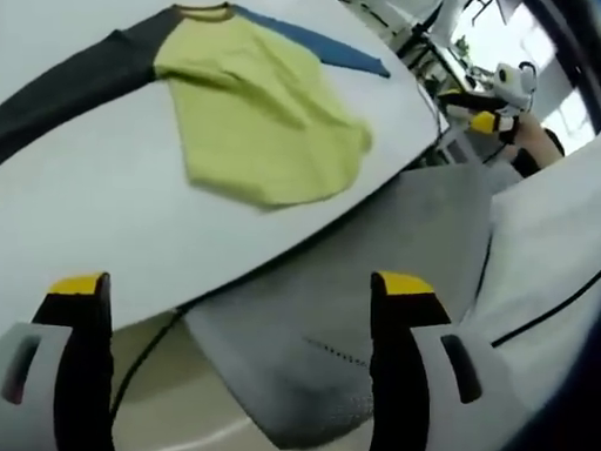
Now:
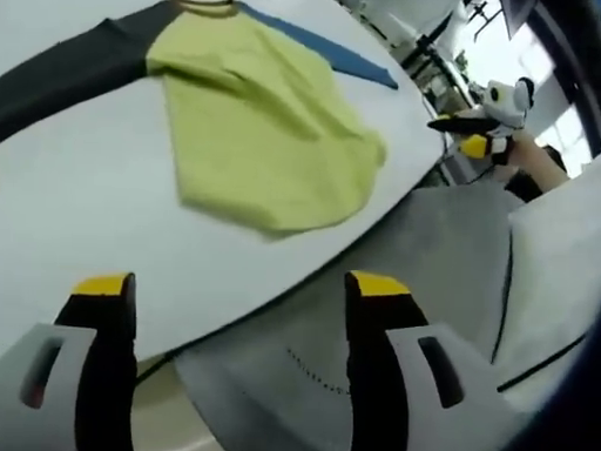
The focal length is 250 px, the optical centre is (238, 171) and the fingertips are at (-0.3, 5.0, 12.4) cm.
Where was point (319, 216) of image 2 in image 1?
[309, 193]
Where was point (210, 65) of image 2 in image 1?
[210, 67]
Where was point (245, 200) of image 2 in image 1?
[243, 180]
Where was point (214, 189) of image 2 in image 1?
[217, 173]
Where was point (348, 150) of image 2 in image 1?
[335, 138]
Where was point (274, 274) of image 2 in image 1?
[268, 241]
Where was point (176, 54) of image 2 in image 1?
[179, 60]
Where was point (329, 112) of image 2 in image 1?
[317, 103]
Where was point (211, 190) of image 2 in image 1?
[214, 174]
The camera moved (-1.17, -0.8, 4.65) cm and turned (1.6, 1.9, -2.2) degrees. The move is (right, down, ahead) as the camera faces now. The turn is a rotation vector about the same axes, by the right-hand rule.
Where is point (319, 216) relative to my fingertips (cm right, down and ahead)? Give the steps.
Same point in image 1: (309, 193)
Lens distortion: too large to triangulate
Estimated depth ≈ 24.6 cm
Right of the camera ≈ 8.4 cm
Down from the camera ≈ 4.7 cm
From the fingertips = (right, down, depth) - fingertips = (8.4, 4.7, 24.6) - (-0.3, 5.0, 12.4) = (8.7, -0.3, 12.2) cm
Is that point where the fingertips would close? no
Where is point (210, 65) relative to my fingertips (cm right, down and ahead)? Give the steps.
Same point in image 1: (210, 67)
Lens distortion: small
Without the rotation = (210, 67) rotated by (-1.6, -1.9, 2.2) degrees = (206, 74)
Disparity in y = 74 - 65 = 9 px, too small to triangulate
Estimated depth ≈ 27.4 cm
Right of the camera ≈ -3.3 cm
Down from the camera ≈ -12.5 cm
From the fingertips = (right, down, depth) - fingertips = (-3.3, -12.5, 27.4) - (-0.3, 5.0, 12.4) = (-3.0, -17.5, 15.0) cm
Is that point where the fingertips would close? no
